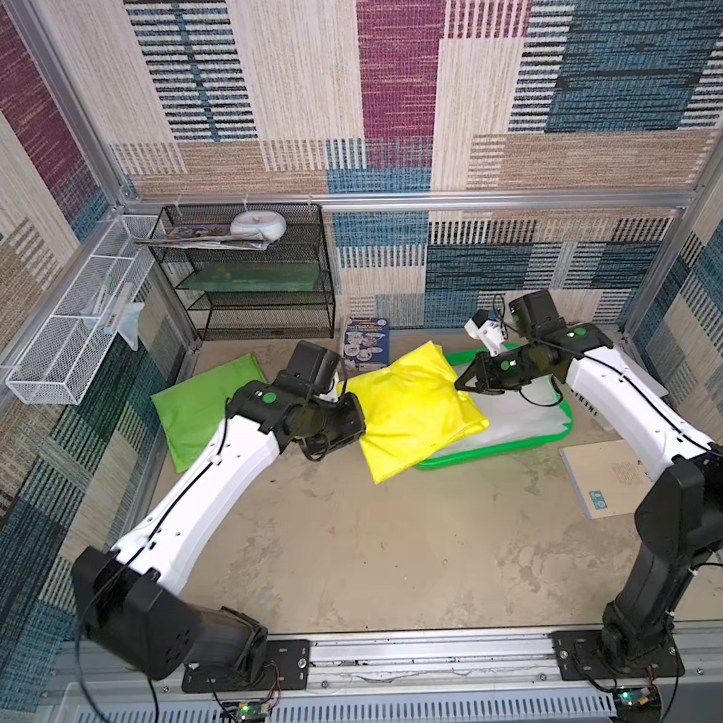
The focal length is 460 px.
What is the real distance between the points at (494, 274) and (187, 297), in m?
0.781
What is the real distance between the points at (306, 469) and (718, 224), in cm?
97.9
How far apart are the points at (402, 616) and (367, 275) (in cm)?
75.0
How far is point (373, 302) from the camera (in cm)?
119.2
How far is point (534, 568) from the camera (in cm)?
84.6
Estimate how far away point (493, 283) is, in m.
1.165
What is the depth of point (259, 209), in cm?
94.3
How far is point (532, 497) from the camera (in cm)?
93.8
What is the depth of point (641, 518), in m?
0.532
